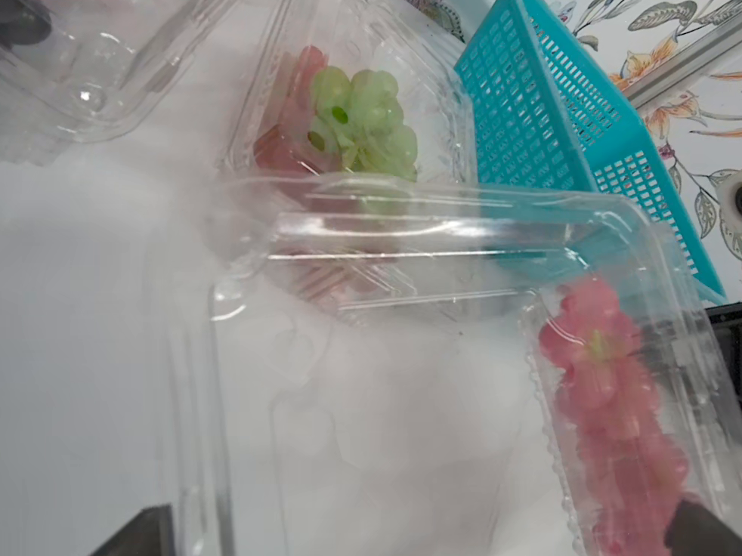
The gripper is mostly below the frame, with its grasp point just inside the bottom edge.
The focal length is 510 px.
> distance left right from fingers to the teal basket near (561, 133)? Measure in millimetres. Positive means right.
94
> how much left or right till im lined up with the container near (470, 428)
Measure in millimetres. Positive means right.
26
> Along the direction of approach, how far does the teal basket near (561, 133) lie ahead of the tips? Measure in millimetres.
287
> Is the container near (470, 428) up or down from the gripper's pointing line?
down
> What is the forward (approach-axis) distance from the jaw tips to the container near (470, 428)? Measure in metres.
0.159
